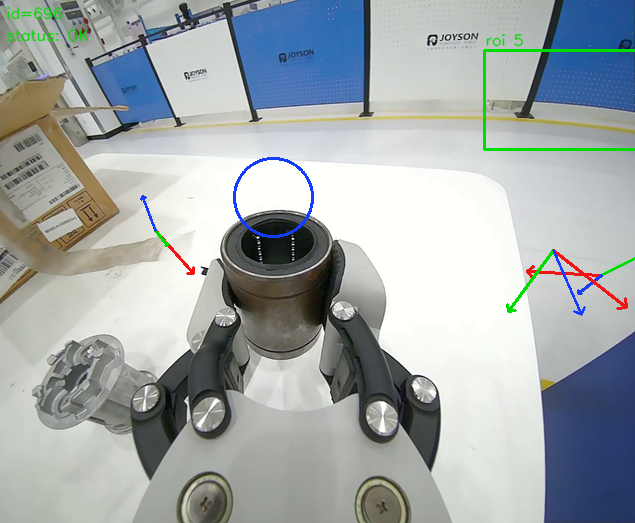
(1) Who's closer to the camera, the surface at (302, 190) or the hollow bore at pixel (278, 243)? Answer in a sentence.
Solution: The hollow bore at pixel (278, 243) is nearer the lens.
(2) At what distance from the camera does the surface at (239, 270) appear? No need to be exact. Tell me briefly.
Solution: Somewhere near 9 centimetres.
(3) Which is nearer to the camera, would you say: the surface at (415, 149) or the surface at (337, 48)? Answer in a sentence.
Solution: The surface at (415, 149) is in front.
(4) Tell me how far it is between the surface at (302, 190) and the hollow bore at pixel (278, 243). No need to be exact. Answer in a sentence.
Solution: It comes to 24 centimetres.
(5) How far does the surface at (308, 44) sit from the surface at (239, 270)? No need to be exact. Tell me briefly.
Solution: roughly 316 centimetres
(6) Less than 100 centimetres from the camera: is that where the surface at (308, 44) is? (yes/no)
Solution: no
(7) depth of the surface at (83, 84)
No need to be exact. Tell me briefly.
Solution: Maybe 359 centimetres.
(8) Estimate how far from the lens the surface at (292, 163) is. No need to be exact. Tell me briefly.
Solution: Roughly 42 centimetres from the viewpoint.
